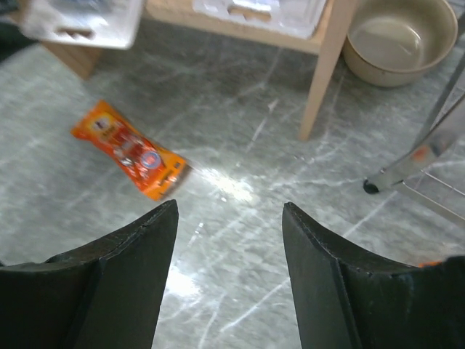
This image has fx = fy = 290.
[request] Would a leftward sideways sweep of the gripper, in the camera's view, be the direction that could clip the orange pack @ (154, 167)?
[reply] yes
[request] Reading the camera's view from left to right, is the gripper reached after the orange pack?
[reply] yes
